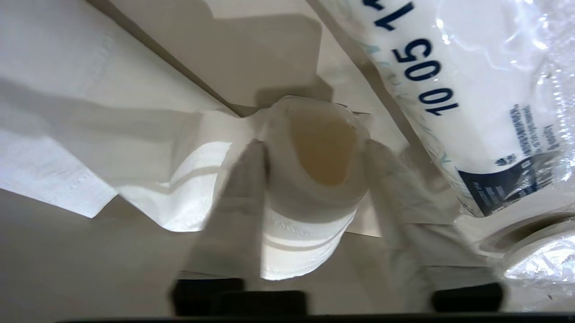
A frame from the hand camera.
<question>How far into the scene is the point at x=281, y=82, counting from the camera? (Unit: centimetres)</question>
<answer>14.5 cm, roughly.</answer>
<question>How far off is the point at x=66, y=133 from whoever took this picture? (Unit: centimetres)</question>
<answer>14.1 cm or so.</answer>
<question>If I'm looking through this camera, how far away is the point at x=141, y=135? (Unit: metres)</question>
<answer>It's about 0.149 m away.</answer>
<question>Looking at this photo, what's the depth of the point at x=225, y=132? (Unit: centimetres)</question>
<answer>The point at x=225, y=132 sits about 15.5 cm away.</answer>
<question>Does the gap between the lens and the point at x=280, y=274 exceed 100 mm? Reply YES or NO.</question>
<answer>YES.</answer>
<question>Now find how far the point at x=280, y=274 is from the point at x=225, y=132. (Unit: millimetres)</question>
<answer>88 mm or so.</answer>
